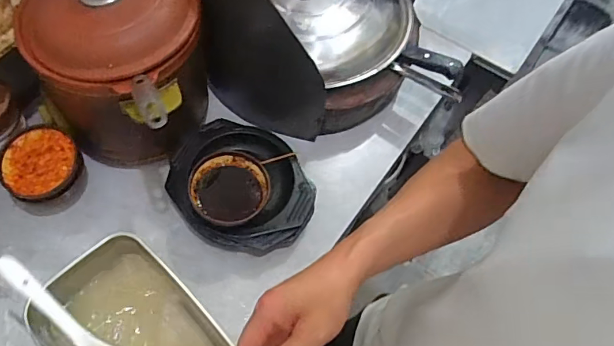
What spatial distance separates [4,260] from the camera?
0.503 meters

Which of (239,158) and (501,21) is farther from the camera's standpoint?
(501,21)

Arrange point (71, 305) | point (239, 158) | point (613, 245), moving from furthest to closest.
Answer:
point (239, 158) → point (71, 305) → point (613, 245)

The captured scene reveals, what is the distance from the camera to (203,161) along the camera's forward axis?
65.1 cm

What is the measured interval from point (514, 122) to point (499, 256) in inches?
5.17

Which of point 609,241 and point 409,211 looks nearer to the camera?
point 609,241

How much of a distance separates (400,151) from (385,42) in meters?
0.181

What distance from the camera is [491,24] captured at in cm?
98.6

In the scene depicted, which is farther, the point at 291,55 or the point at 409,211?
the point at 291,55

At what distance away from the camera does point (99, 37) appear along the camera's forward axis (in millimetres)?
505

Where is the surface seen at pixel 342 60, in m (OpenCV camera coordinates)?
(0.051, -0.174, 0.733)

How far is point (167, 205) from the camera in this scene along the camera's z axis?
679mm

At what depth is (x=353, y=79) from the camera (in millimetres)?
724

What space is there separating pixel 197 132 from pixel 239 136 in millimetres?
66

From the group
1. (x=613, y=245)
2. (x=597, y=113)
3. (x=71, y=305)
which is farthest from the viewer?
(x=71, y=305)

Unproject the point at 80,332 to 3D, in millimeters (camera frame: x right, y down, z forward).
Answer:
(-280, 197, 524)

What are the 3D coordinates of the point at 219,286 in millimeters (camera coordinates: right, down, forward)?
(-130, 165, 648)

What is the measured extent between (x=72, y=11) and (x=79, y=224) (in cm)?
32.1

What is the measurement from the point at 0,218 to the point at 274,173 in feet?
1.407

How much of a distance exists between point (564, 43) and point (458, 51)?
1402 millimetres

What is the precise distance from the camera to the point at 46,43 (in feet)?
1.653

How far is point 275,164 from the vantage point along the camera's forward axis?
0.695m

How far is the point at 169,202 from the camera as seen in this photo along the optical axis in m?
0.680
